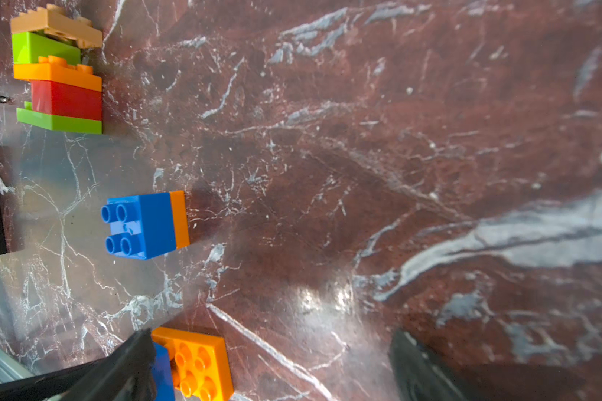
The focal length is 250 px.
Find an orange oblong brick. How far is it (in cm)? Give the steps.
Position in the image: (198, 351)
Opposite edges: (186, 396), (197, 333)
Size in the image = sqrt((197 - 186)^2 + (396 - 333)^2) = 64 px
True size ≈ 3.7 cm
Depth = focal length * true size / size in the image = 250 * 3.7 / 64 = 14.5 cm
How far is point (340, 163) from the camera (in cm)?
10.2
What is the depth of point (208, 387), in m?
0.144
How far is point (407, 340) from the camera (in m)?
0.085
